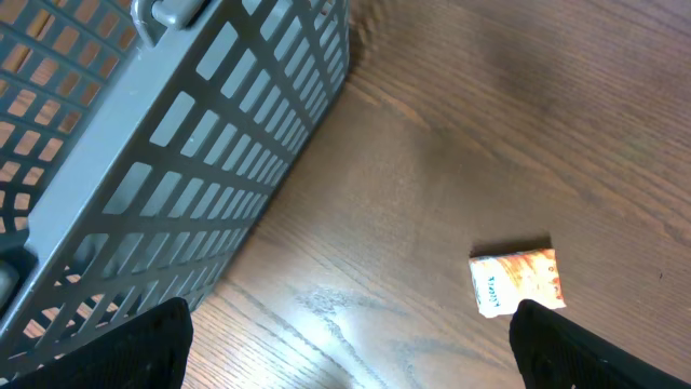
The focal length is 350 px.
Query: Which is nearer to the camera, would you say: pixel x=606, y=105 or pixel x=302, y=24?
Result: Pixel x=302, y=24, by the look of it.
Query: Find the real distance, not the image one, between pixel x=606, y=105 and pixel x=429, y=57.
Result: It comes to 19 centimeters.
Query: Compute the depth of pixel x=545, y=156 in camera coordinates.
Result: About 35 centimeters.
